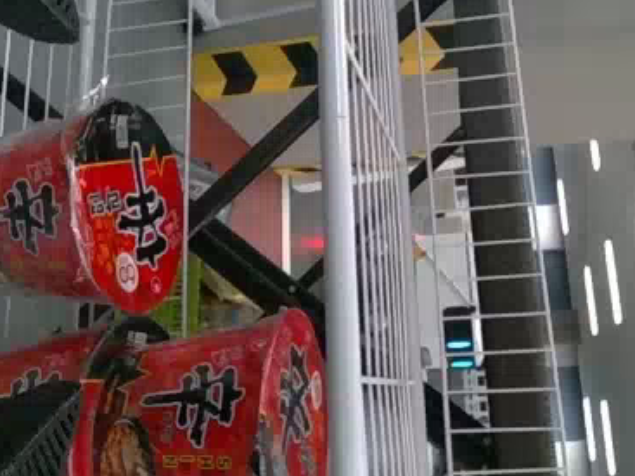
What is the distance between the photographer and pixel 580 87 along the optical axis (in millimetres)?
1821

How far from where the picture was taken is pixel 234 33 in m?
1.795

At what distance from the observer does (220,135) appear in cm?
203.4

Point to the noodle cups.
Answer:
(205, 423)

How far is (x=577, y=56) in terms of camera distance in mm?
1656

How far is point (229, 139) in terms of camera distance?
82.47 inches

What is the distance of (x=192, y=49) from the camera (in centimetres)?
181.3

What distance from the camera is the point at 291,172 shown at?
2470 mm
